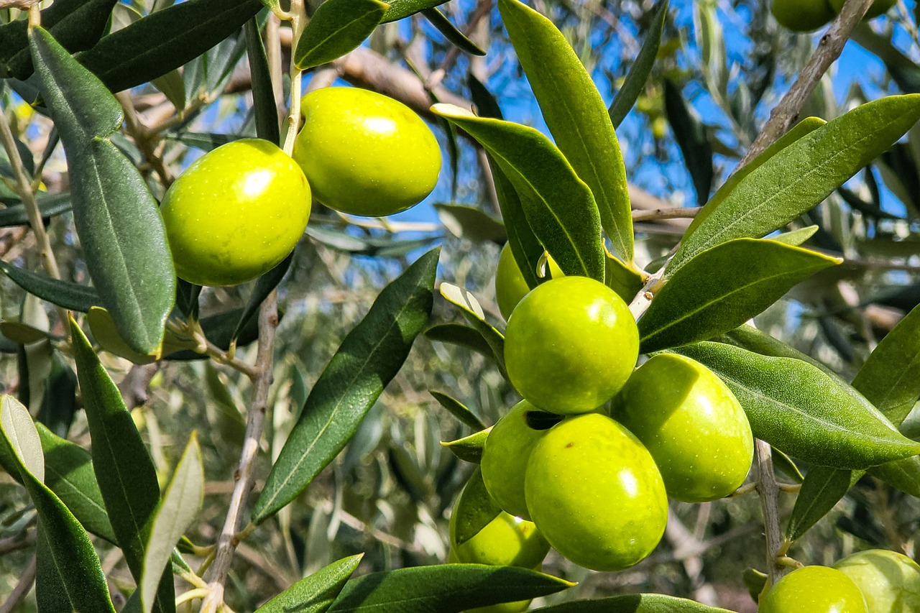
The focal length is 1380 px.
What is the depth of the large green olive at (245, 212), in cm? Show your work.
Edge pixels: (160, 208), (311, 208)
True size ≈ 2.4 cm
Size in pixels = 311 − 160 = 151 px
Depth = focal length × true size / size in pixels = 1380 × 2.4 / 151 = 21.9 cm
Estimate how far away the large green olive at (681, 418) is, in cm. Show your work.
Edge pixels: (643, 363), (735, 490)
True size ≈ 2.4 cm
Size in pixels = √((735 − 643)² + (490 − 363)²) = 157 px
Depth = focal length × true size / size in pixels = 1380 × 2.4 / 157 = 21.1 cm
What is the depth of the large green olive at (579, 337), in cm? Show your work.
Edge pixels: (570, 275), (570, 415)
True size ≈ 2.1 cm
Size in pixels = 415 − 275 = 140 px
Depth = focal length × true size / size in pixels = 1380 × 2.1 / 140 = 20.7 cm
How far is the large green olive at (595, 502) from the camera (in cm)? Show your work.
Edge pixels: (595, 413), (595, 570)
True size ≈ 2.3 cm
Size in pixels = 570 − 413 = 157 px
Depth = focal length × true size / size in pixels = 1380 × 2.3 / 157 = 20.2 cm
